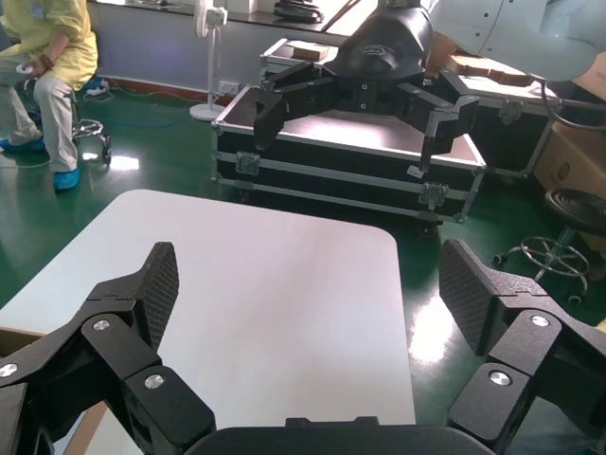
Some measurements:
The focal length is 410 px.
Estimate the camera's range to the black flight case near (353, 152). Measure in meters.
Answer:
I'd say 1.92m.
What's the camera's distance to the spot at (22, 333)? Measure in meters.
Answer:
0.49m from the camera.
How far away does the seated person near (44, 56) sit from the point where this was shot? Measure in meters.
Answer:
Roughly 2.02m.
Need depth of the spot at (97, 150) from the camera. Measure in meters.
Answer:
Roughly 2.58m from the viewpoint.
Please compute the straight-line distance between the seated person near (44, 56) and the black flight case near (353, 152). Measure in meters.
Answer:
Roughly 1.64m in a straight line.
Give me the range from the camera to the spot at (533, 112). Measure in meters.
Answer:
Roughly 2.55m from the viewpoint.
